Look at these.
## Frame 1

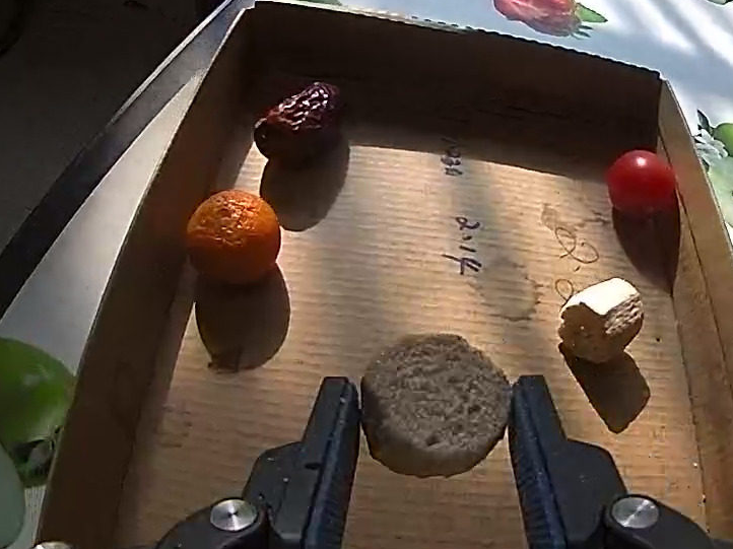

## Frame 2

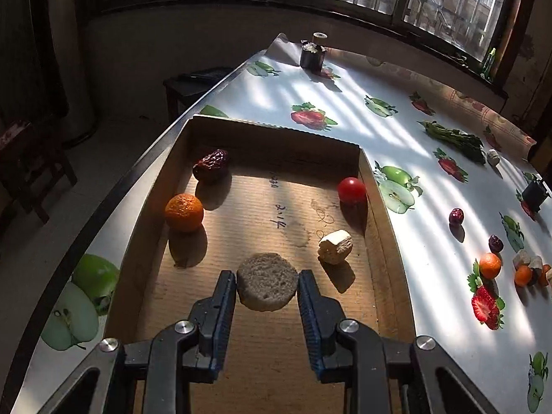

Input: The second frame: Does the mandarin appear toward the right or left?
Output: left
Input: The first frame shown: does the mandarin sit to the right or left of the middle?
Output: left
